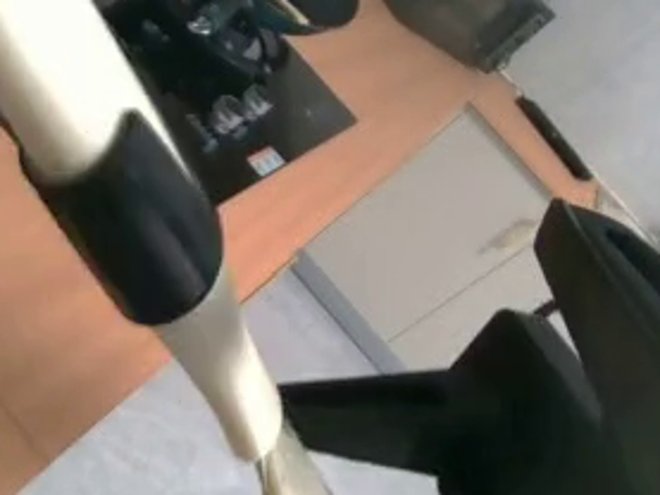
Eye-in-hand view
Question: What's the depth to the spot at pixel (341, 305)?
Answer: 2.18 m

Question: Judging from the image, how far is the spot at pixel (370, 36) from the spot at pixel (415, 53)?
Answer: 0.20 m

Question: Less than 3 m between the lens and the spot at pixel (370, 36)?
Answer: yes

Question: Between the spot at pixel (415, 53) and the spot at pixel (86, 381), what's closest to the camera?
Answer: the spot at pixel (86, 381)

